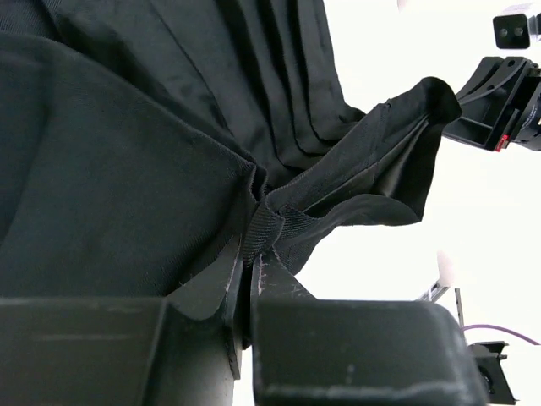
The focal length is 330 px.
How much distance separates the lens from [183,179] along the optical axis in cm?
23.5

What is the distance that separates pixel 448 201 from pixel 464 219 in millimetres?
52

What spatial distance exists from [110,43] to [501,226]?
0.79 metres

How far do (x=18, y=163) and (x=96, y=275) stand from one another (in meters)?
0.08

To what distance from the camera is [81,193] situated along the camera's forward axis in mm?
202

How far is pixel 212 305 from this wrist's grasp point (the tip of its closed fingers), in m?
0.08

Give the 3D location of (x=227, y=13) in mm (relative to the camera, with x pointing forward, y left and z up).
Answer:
(293, 32, 171)

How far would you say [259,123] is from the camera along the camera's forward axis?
31.3 centimetres

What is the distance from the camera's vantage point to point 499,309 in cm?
72.3

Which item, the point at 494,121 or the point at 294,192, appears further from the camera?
the point at 494,121

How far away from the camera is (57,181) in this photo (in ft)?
0.64

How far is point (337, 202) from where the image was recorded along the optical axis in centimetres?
20.3

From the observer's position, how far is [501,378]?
1.472 ft

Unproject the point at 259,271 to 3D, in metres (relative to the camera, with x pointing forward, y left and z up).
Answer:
(0.100, 0.002, -0.020)

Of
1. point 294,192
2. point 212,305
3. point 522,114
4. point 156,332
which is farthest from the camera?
point 522,114

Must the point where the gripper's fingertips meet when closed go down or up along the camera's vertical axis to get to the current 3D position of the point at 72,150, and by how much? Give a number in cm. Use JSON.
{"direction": "up", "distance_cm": 5.1}

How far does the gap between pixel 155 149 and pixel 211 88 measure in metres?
0.08

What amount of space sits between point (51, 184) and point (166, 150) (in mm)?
74

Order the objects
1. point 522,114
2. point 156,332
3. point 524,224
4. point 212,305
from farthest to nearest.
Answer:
point 524,224 > point 522,114 > point 212,305 > point 156,332

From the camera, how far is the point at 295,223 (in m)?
0.17

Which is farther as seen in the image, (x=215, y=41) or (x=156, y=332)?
(x=215, y=41)

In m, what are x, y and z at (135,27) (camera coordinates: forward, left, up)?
(0.231, 0.090, 0.126)

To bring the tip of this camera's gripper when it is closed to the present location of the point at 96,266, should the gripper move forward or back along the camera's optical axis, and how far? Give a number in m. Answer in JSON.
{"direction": "forward", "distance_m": 0.047}

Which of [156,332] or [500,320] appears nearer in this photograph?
[156,332]

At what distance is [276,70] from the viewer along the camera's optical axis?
1.132 feet

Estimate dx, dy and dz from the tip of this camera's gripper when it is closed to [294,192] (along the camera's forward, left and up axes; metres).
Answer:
(0.016, -0.020, 0.024)

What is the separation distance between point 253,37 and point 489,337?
813mm
